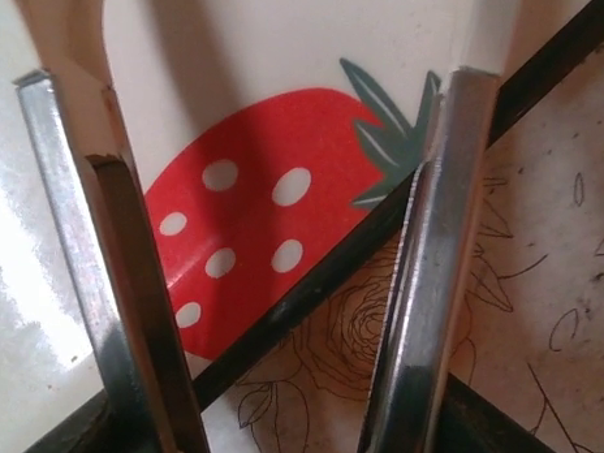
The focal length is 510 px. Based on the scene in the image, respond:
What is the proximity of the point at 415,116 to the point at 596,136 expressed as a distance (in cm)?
4.2

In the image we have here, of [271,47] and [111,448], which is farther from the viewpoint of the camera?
[271,47]

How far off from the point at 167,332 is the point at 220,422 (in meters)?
0.055

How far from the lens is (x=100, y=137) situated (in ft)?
0.225

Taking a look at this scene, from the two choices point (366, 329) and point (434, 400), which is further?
point (366, 329)

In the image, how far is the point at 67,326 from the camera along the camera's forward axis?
0.110 metres

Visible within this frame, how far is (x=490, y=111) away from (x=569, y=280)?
0.208ft

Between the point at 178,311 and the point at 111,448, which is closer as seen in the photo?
the point at 111,448

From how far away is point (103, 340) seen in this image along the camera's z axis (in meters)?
0.069

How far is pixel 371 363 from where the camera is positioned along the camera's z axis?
0.119m

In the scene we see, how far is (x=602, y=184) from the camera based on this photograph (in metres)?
0.116

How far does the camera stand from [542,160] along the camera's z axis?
114 mm

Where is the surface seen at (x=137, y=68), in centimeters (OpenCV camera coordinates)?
(-3.4, -3.3, 10.3)

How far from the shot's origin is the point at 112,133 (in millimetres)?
70

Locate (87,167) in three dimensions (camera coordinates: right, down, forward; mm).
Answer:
(-29, -8, 67)

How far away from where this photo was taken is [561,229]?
0.383 feet

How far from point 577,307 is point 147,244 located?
3.89 inches

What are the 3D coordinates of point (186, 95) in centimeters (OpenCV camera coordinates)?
(-2.4, -2.7, 10.4)

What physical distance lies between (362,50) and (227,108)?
3.0 centimetres

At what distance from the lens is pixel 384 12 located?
0.104 meters
